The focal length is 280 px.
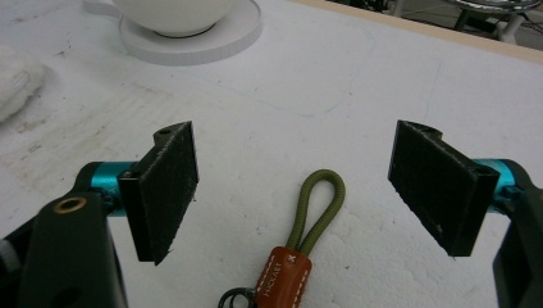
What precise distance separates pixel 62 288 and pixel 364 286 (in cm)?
14.5

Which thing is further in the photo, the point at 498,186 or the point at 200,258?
the point at 200,258

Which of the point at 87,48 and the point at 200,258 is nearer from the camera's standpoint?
the point at 200,258

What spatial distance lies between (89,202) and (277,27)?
0.32 metres

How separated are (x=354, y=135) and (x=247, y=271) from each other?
13.3cm

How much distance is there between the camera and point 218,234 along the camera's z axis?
0.17 meters

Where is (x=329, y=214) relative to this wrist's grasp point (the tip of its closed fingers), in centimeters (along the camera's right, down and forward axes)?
(2.8, 3.2, 6.1)

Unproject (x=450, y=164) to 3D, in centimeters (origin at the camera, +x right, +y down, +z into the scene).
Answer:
(5.2, 0.3, 8.0)

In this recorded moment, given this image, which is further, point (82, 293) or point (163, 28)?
point (163, 28)

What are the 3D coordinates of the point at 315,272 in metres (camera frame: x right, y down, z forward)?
(0.025, 0.067, 0.157)

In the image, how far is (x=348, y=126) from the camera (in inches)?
9.10

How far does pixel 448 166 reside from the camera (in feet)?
0.26

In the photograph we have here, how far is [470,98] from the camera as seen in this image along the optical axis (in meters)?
0.26

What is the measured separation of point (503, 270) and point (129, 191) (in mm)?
95

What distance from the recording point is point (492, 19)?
64.00 inches

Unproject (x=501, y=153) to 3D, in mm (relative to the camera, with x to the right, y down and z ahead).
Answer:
(178, 0, 213)

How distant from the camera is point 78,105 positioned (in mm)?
249

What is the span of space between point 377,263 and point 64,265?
15.4 cm

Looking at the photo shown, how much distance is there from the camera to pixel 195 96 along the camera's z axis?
0.842 feet

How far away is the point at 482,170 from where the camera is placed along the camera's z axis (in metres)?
0.07

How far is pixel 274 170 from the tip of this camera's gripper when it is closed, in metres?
0.09

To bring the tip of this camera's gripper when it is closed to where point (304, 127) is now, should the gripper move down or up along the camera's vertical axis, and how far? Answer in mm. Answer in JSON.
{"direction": "up", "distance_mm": 28}

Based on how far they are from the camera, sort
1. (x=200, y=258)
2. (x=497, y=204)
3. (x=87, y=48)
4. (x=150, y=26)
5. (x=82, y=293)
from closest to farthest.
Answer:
(x=82, y=293) < (x=497, y=204) < (x=200, y=258) < (x=150, y=26) < (x=87, y=48)

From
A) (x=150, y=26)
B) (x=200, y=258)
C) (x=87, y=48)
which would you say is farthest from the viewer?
(x=87, y=48)

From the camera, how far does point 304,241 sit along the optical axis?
16.2 centimetres

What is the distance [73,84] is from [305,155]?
0.24 m

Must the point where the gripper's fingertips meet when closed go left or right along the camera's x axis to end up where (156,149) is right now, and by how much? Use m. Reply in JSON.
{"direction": "left", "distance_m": 0.044}
